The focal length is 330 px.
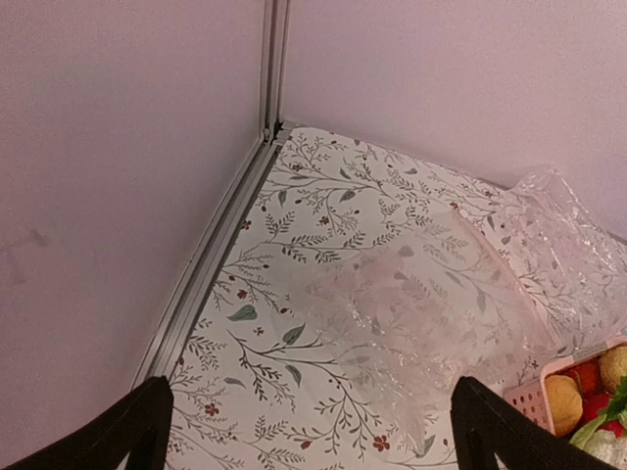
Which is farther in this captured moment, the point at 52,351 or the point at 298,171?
the point at 298,171

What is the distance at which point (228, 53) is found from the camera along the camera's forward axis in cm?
36.5

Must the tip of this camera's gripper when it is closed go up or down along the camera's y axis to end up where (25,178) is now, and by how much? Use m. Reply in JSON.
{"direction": "up", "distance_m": 0.082}

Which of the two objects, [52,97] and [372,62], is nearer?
[52,97]

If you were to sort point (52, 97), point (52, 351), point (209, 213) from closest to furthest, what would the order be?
point (52, 97), point (52, 351), point (209, 213)

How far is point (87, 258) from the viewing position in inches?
8.83

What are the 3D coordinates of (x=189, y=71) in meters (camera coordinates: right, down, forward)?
(-0.121, -0.159, 0.295)

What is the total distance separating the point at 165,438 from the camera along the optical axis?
8.5 centimetres

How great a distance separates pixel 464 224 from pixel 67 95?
51.3cm

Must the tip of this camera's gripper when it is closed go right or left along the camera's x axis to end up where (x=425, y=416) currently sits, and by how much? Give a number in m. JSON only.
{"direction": "right", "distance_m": 0.128}

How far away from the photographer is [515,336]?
0.383 metres

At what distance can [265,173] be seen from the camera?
0.509 m

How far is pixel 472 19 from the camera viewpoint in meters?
0.371

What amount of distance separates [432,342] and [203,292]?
28.2 cm

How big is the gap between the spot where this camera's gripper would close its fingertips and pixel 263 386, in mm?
259

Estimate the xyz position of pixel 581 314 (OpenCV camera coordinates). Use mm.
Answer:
(446, 139, 412)

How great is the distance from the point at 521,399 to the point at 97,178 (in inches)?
18.58

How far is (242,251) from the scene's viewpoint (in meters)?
0.416

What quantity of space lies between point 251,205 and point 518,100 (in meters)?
0.454

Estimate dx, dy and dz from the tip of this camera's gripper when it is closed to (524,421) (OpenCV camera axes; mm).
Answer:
(53, -4, -32)

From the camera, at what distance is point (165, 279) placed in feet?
1.234

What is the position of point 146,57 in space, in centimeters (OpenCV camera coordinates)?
(-13.0, -13.8, 22.0)

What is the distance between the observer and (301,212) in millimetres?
462

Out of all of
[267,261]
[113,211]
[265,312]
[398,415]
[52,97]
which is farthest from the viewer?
[267,261]

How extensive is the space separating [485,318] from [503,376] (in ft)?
0.271

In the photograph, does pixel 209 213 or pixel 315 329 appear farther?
pixel 209 213

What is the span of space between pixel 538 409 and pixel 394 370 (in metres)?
0.173
